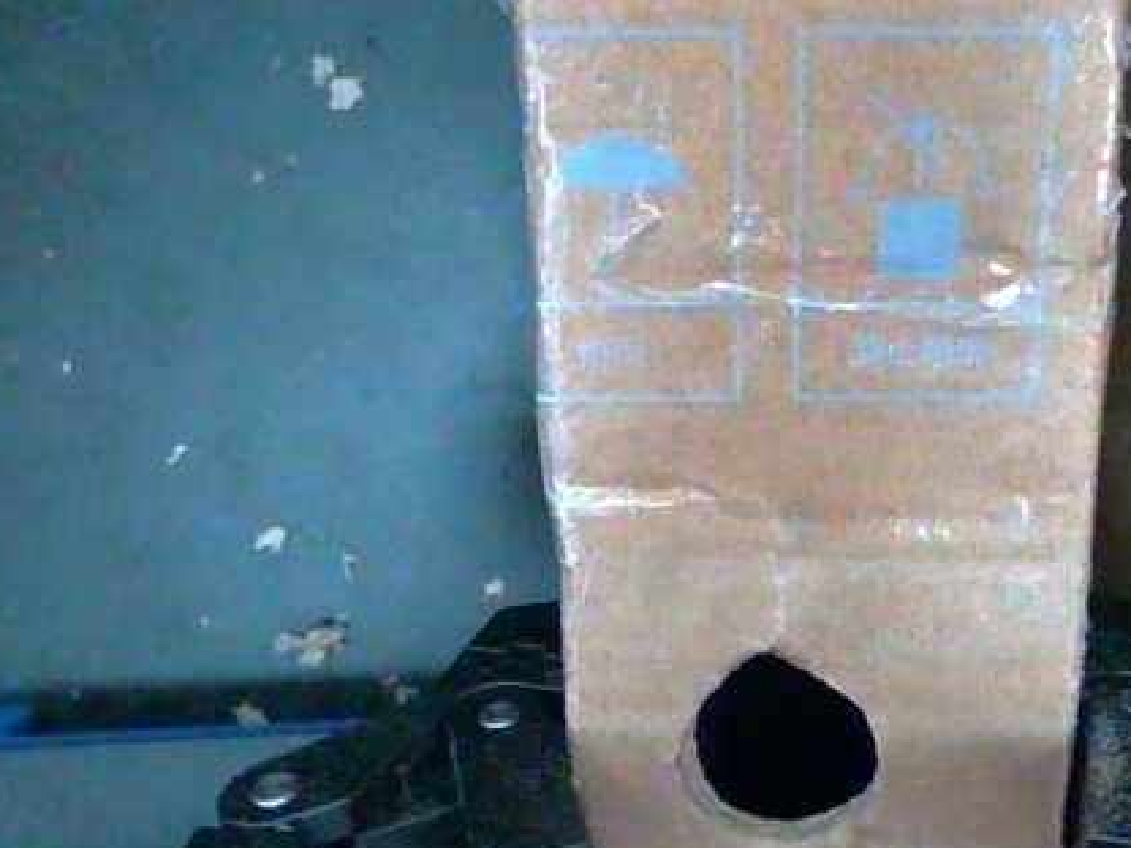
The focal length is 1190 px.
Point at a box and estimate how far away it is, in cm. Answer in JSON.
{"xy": [819, 42], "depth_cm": 9.9}
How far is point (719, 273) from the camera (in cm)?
10.4
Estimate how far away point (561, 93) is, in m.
0.100
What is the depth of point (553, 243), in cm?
10.3
